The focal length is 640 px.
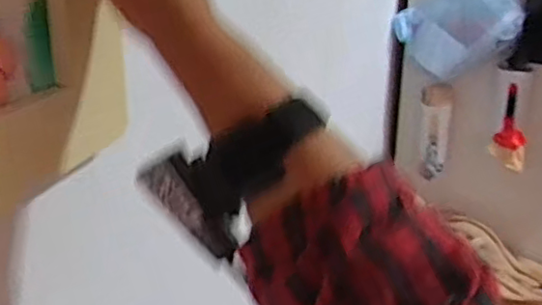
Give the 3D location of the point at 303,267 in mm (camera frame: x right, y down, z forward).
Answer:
(16, 54, 302)

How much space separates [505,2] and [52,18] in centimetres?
160.7

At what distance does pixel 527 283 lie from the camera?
1.902 meters

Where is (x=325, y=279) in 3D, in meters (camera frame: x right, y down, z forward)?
(0.025, 0.058, 0.297)

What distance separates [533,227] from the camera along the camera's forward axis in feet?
6.208

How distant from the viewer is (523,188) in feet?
6.218

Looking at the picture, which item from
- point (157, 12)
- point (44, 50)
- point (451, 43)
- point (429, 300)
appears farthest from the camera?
point (451, 43)

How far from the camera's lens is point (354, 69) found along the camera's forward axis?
1990mm

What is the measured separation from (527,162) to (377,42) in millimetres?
575

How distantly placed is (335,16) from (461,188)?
67.3 centimetres

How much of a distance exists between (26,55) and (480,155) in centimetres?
175.0

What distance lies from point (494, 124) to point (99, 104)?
1638 mm

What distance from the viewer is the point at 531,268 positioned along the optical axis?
75.16 inches

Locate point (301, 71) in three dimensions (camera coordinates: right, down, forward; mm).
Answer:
(105, -273, 2128)

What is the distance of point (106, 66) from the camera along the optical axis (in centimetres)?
42.7

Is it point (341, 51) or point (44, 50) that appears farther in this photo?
point (341, 51)

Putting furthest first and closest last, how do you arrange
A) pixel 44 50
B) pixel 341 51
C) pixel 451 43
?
1. pixel 341 51
2. pixel 451 43
3. pixel 44 50

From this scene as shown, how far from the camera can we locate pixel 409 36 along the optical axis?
1.850 metres

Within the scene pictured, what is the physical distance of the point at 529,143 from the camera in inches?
72.98

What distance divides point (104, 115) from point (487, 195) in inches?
67.64

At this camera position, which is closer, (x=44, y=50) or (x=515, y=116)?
(x=44, y=50)

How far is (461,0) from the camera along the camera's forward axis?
178.7cm

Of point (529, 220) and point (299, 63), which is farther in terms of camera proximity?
point (299, 63)
